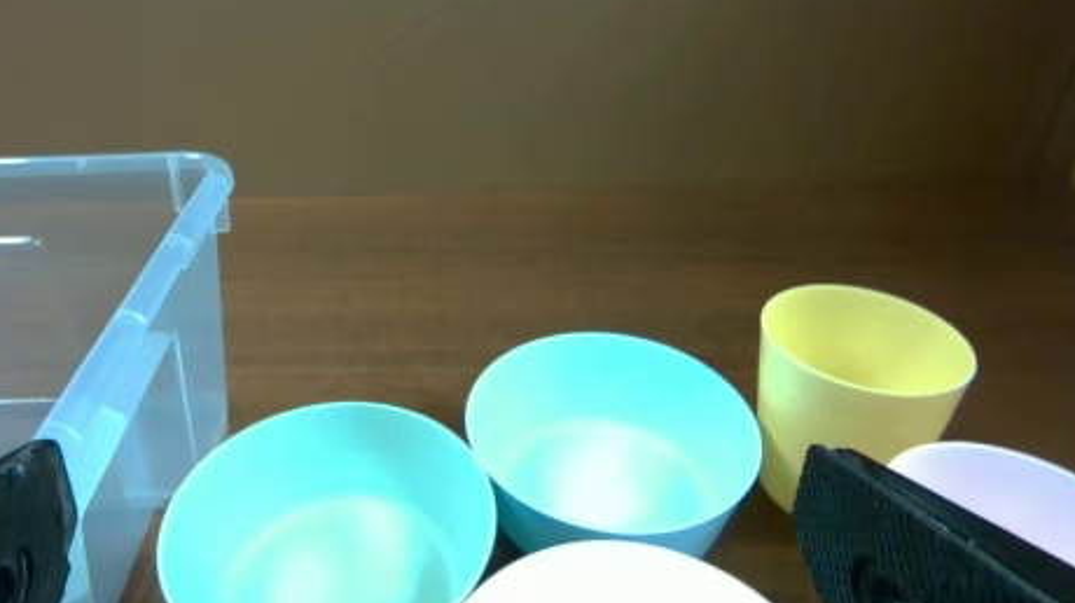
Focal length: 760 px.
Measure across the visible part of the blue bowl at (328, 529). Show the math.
Actual span ≈ 11.8 cm
Opposite edges: (167, 514), (494, 514)
Span in pixels = 494 - 167 = 327 px
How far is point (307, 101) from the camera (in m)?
0.60
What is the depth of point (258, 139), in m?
0.61
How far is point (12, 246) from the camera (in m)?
0.35
